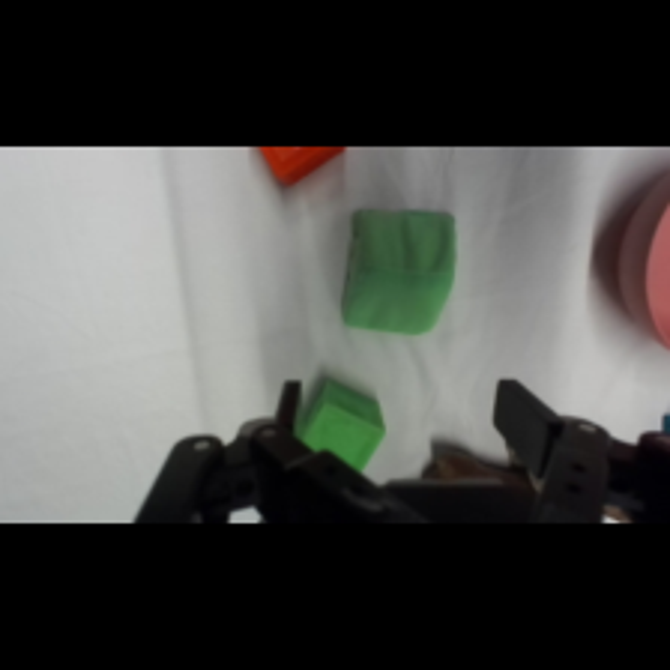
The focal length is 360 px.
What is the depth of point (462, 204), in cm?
29.3
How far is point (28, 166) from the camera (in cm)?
29.2
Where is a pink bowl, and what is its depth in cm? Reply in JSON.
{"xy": [644, 249], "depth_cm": 24.7}
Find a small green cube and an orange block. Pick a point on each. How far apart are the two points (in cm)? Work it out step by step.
Small green cube: pixel (402, 264), depth ≈ 26.8 cm
Orange block: pixel (288, 166), depth ≈ 24.2 cm
Difference in the image plane ≈ 10.1 cm
Depth difference = 26.8 - 24.2 = 2.6 cm
Total distance = sqrt(difference in the image plane^2 + depth difference^2) = sqrt(10.1^2 + 2.6^2) = 10.4 cm
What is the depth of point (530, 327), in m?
0.316
